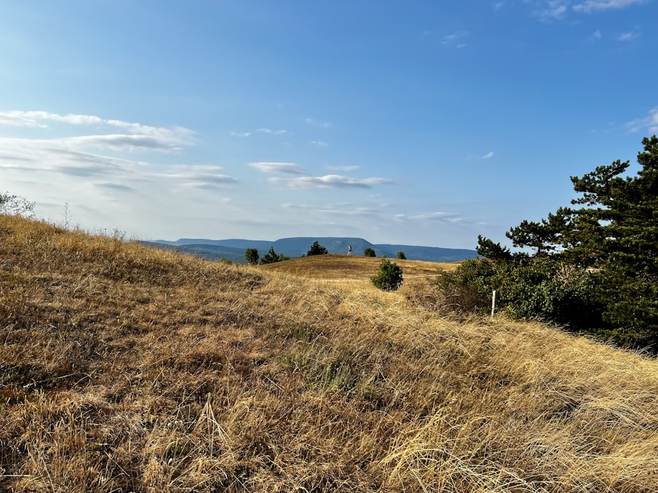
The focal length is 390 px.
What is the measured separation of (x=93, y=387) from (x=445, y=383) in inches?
154

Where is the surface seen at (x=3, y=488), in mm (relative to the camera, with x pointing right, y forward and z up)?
(-2183, 2635, -1625)

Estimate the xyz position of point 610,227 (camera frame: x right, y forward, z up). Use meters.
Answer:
(10.37, 14.34, 0.70)

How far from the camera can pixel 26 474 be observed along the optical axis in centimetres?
277

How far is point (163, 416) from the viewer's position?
11.5 ft

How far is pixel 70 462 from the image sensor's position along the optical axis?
9.25ft

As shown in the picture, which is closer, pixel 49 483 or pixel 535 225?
pixel 49 483

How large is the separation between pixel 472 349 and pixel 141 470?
497 centimetres

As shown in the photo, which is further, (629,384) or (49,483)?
(629,384)

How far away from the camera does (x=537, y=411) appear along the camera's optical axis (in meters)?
4.37

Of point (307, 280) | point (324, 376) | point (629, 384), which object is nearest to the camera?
point (324, 376)

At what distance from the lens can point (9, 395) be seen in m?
3.56

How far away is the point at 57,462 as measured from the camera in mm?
2811

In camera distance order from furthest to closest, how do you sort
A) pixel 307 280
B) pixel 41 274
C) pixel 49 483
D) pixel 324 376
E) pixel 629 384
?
pixel 307 280
pixel 41 274
pixel 629 384
pixel 324 376
pixel 49 483

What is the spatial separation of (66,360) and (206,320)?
6.77ft

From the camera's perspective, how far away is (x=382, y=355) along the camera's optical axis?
552 centimetres

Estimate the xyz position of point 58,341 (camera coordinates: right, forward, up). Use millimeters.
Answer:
(-3120, 4549, -1103)

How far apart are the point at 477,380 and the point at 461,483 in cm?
226

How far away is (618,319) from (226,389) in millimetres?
12269

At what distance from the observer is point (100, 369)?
4197 mm

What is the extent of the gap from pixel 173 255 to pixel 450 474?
8681 mm

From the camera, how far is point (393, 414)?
3959 mm

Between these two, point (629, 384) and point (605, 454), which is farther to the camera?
point (629, 384)
